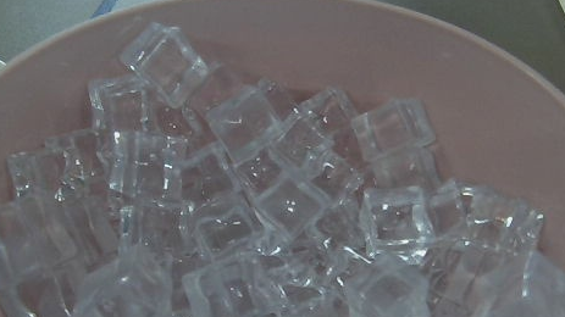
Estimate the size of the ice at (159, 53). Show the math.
True size ≈ 3.0 cm
Edges: (139, 35), (195, 87)
Apparent size = √((195 - 139)² + (87 - 35)²) = 76 px
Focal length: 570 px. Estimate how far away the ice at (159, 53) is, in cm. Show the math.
Depth = focal length · true size / apparent size = 570 · 3.0 / 76 = 22.5 cm
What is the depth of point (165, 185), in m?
0.213
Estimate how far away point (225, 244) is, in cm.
21.0
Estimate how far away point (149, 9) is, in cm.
22.4
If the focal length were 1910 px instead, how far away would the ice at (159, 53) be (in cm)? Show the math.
Depth = focal length · true size / apparent size = 1910 · 3.0 / 76 = 75.4 cm
